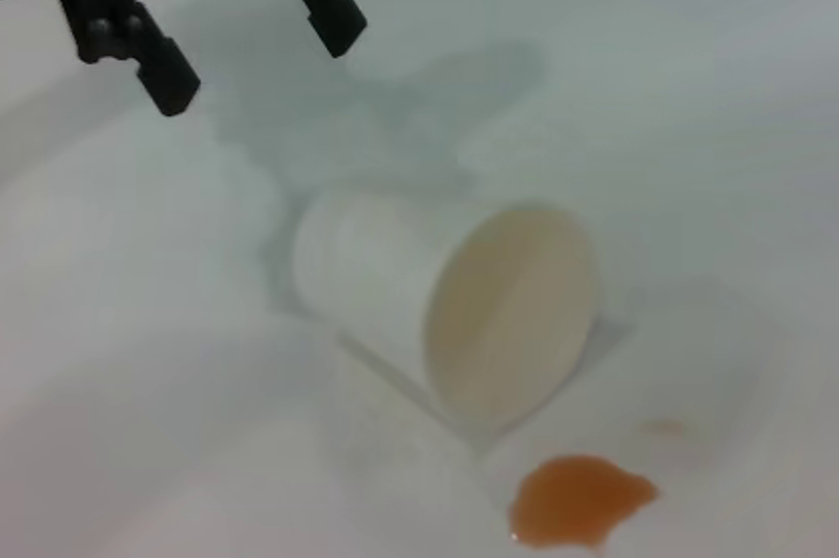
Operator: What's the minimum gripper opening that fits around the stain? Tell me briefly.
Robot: Just about 4 centimeters.
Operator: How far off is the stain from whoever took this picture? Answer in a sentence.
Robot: The stain sits about 37 centimeters away.
